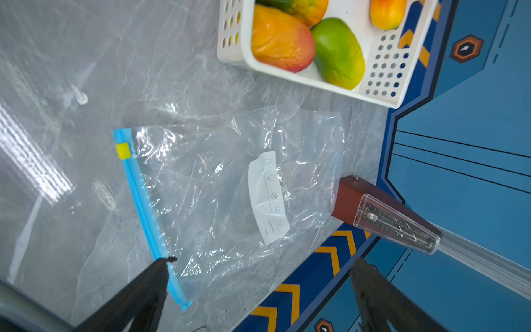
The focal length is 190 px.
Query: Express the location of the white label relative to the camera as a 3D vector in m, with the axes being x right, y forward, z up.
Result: 0.007, 0.299, -0.032
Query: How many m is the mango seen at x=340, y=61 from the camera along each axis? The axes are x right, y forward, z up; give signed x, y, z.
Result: 0.113, 0.260, 0.131
